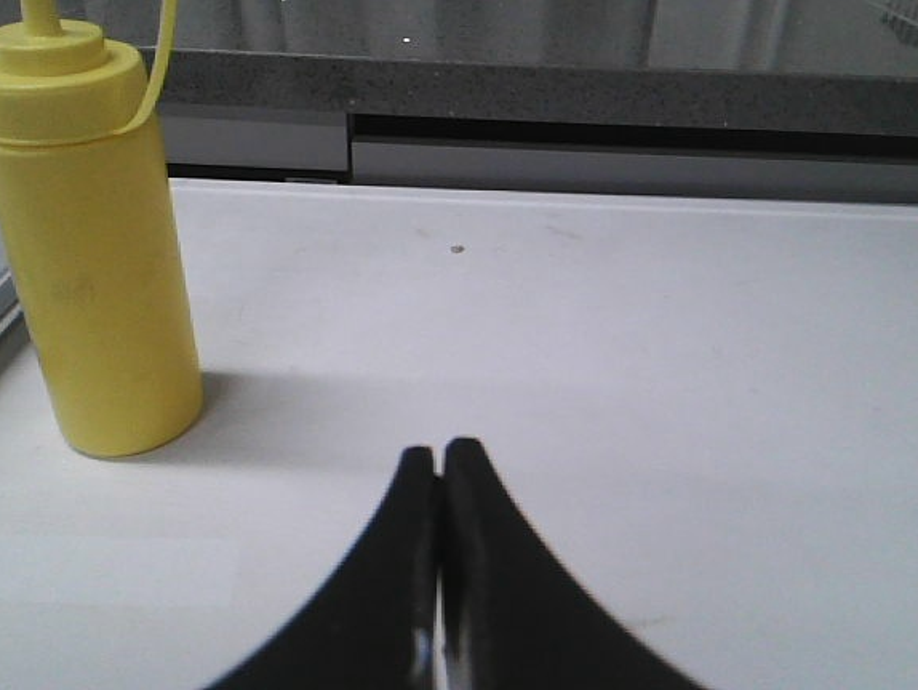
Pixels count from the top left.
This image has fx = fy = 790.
The bottle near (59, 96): still ahead of the fingertips after they advance 7 cm in the direction they face? Write 1 for yes and 0 for no.
Answer:
1
sideways and vertical correction to aim the gripper at the bottle? Reply in plain English.
Answer:
The end effector points straight at the bottle after shifting 12.7 cm left and 3.8 cm up.
